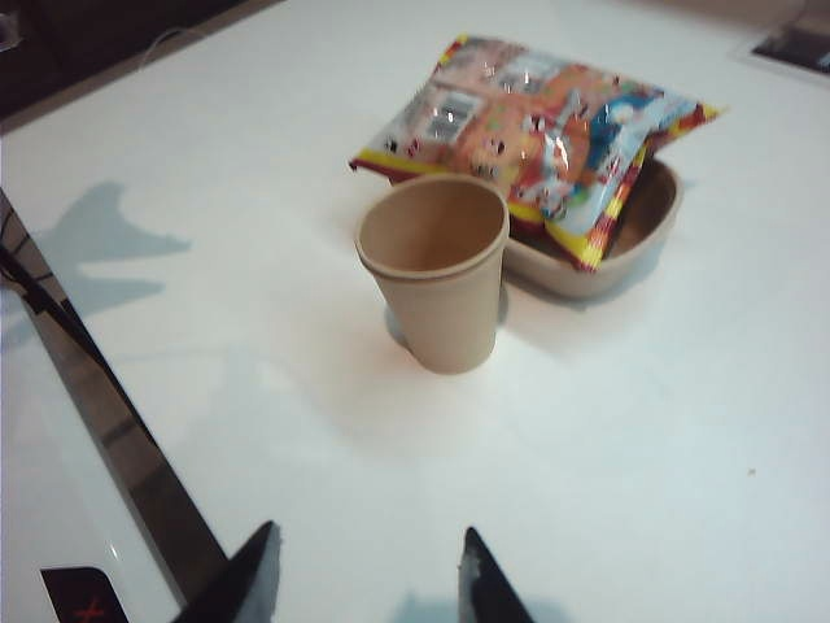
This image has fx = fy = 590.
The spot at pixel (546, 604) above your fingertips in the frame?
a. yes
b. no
b
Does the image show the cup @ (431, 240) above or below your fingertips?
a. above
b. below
a
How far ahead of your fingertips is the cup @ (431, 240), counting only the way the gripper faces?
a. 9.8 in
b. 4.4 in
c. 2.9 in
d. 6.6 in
a
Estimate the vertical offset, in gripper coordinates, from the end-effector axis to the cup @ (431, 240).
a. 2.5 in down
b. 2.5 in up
a
